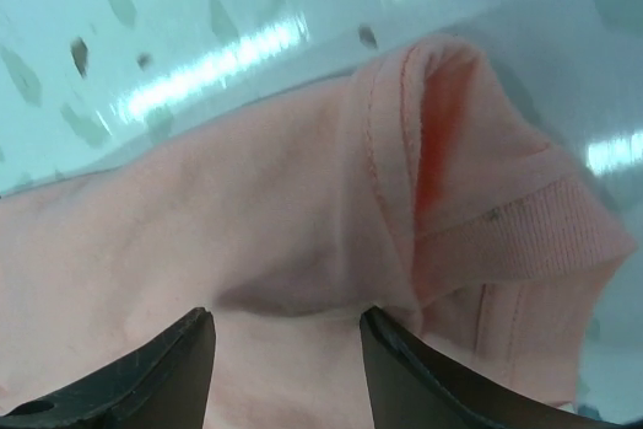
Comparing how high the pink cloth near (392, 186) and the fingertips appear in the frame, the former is higher.
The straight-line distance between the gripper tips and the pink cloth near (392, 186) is 5 cm.
